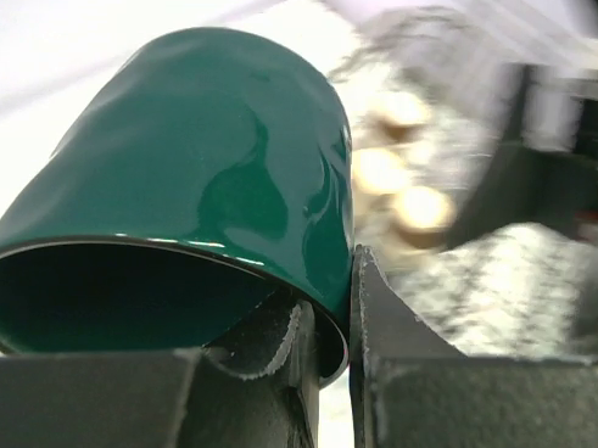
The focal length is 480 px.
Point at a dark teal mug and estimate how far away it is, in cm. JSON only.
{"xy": [191, 196], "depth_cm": 9.6}
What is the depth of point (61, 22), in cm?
51.7
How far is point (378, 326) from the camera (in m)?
0.08
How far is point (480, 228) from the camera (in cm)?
27.2
